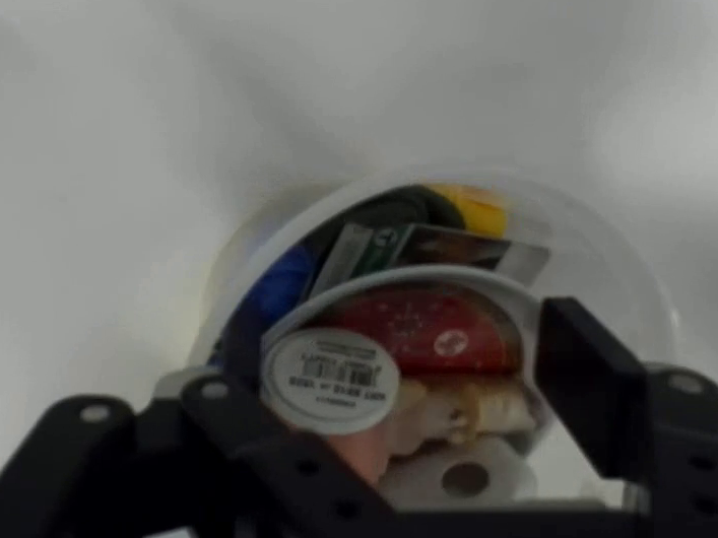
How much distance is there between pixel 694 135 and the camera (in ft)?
0.893

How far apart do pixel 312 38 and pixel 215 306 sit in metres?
0.080

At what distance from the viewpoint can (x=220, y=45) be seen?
0.649 ft

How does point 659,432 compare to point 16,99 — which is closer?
point 659,432

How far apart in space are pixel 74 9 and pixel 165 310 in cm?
8.6

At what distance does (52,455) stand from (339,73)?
0.476 feet

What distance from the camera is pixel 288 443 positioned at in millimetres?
100

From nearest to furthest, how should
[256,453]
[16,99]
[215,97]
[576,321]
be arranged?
[256,453], [576,321], [16,99], [215,97]

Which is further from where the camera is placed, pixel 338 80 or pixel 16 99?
pixel 338 80

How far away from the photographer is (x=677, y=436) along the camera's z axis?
0.108 m

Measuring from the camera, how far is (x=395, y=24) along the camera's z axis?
21.7cm

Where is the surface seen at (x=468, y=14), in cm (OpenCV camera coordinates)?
(3.2, -7.6, 22.5)

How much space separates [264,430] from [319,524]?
2.4 cm

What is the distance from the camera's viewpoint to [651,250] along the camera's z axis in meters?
0.278

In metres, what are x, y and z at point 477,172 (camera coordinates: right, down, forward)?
(0.037, -0.031, 0.240)

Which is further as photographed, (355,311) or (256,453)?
(355,311)

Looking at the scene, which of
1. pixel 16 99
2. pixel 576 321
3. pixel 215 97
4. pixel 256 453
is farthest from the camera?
pixel 215 97

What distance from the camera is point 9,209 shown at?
187mm

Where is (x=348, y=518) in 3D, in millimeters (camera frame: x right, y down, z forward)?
(-1, 29, 87)

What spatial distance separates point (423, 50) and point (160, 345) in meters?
0.117

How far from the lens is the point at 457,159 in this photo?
9.34 inches

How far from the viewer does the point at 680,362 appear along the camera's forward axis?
29.9cm

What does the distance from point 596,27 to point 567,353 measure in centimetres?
13.3
